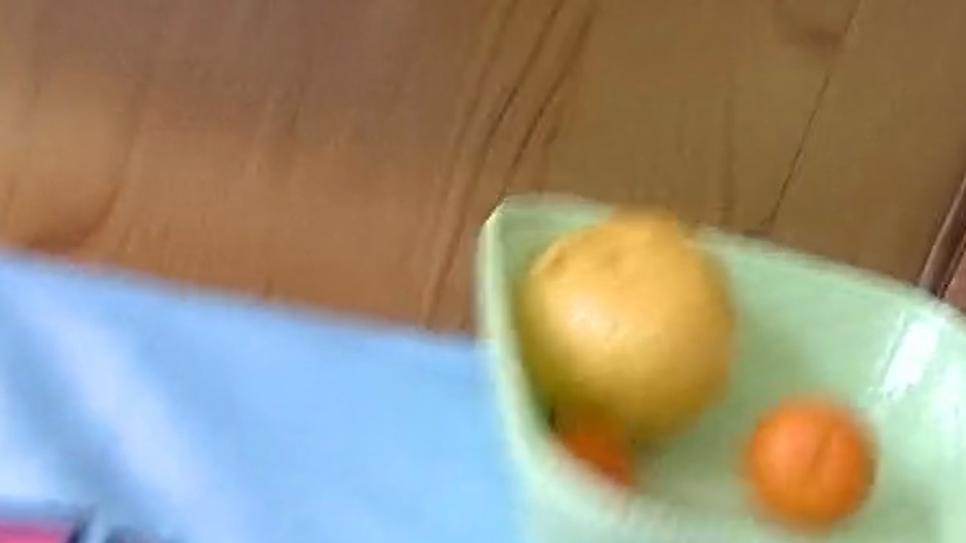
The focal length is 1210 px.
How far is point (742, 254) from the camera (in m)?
0.392
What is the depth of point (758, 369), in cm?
39.3
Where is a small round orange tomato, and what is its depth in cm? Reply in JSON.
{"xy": [806, 461], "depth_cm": 30.4}
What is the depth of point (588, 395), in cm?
32.7
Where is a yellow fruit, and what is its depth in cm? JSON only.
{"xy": [627, 330], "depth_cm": 32.5}
